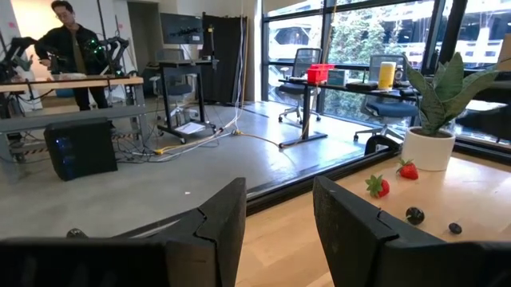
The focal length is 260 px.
**Question:** The dark berry near (x=413, y=212) is to the right of the end effector, true? (yes/no)
**Answer:** yes

**Question:** tell me up or down in the wrist image to point at the dark berry near (x=413, y=212)
**Answer:** down

**Question:** Lateral shift needed to align the end effector with the strawberry near (x=378, y=186)? Don't use digits.
**Answer:** right by twenty centimetres

**Question:** If the gripper moves 10 centimetres in the direction it points, is it still short of the dark berry near (x=413, y=212), or not? (yes/no)
**Answer:** yes

**Question:** Could you estimate how far the strawberry near (x=378, y=186) is from the camera? Don't use digits.
**Answer:** forty-five centimetres

